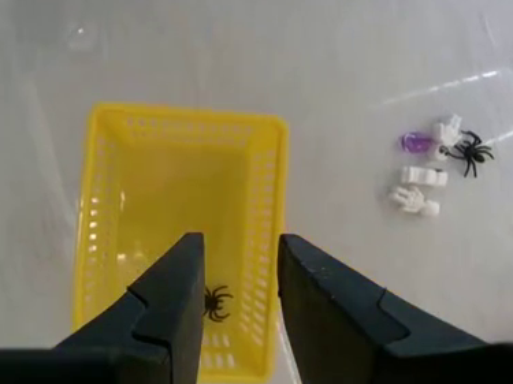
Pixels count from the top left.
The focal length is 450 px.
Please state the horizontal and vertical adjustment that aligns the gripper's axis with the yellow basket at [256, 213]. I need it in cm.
1.8 centimetres to the right and 6.3 centimetres down
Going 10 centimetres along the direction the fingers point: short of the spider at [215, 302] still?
Yes
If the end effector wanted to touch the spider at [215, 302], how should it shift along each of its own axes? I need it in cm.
0.8 centimetres to the left, 12.4 centimetres down and 15.5 centimetres forward
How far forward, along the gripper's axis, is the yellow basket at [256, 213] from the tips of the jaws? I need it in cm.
16.5 centimetres
